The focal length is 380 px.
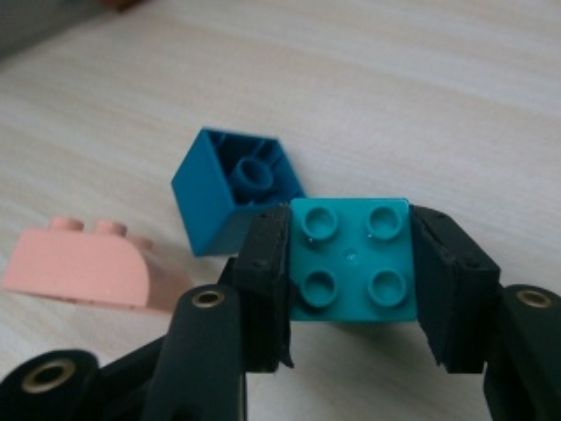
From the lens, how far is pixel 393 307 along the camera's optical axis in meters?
0.084

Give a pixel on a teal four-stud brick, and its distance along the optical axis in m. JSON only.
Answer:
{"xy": [349, 260], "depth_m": 0.088}

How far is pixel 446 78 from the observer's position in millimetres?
148

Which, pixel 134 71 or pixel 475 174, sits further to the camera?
pixel 134 71

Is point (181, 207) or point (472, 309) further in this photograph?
point (181, 207)

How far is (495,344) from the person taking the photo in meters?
0.066

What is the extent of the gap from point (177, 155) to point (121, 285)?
0.067 metres

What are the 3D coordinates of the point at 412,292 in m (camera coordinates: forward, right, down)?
(0.085, 0.031, 0.019)

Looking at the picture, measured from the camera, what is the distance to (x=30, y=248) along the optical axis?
4.74 inches

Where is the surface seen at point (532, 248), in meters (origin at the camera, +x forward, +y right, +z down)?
(0.117, 0.082, 0.012)

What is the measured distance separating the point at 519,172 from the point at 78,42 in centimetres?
21.1

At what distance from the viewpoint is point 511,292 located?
0.215 ft

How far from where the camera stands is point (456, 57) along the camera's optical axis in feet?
0.494

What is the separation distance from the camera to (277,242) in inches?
3.13

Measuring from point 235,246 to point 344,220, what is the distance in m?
0.050

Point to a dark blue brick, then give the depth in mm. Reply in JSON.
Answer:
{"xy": [232, 188], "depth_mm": 123}

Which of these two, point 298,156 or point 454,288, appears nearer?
point 454,288

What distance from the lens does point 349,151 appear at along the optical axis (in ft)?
0.474

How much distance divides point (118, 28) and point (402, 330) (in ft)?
0.634

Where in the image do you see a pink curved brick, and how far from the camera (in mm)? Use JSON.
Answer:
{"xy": [78, 267], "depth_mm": 114}
